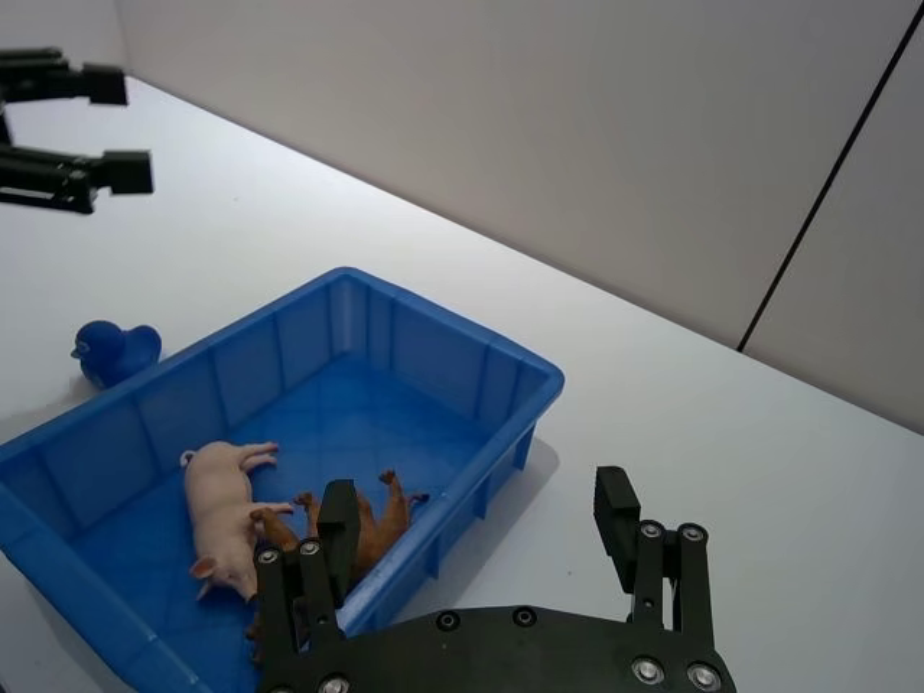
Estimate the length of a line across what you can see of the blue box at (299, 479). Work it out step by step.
Real span ≈ 25.3 cm
Endpoints: (56, 608), (533, 355)
Span in the image = sqrt((533 - 56)^2 + (608 - 355)^2) = 540 px
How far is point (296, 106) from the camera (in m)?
0.713
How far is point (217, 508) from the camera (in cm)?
29.0
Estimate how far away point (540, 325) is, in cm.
50.0
